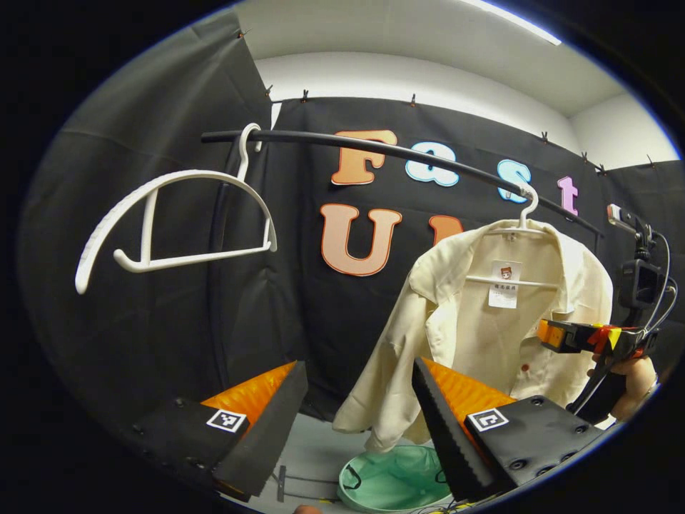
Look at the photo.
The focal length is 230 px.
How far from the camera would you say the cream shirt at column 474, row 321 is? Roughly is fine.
Approx. 0.32 meters.
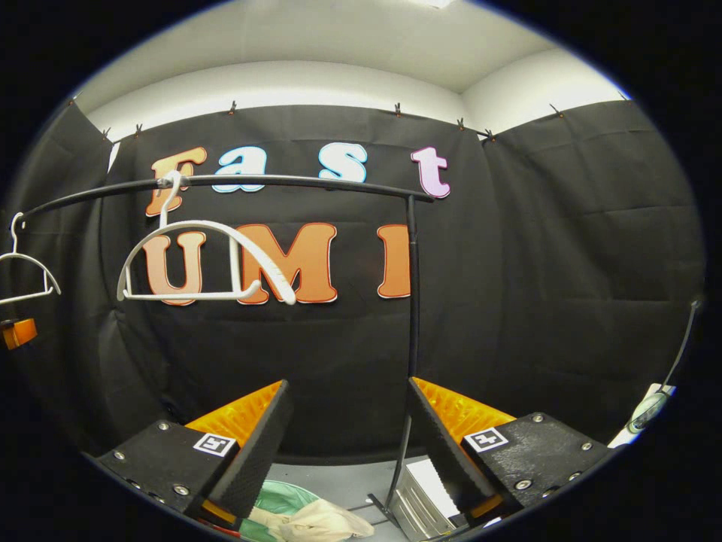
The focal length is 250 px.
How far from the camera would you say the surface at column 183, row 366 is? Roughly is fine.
Approx. 0.73 meters.
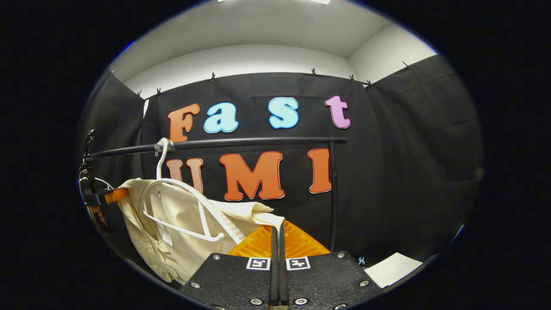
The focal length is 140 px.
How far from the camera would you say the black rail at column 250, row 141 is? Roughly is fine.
Approx. 0.29 meters.
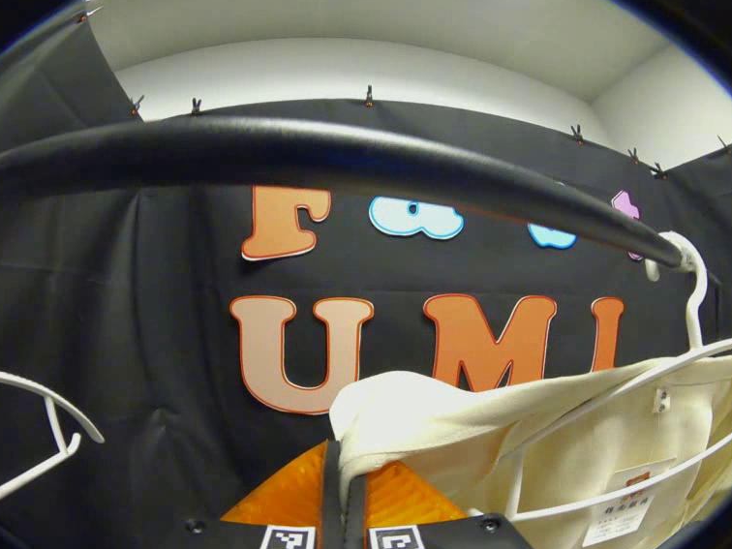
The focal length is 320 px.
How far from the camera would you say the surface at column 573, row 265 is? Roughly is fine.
Approx. 0.69 meters.
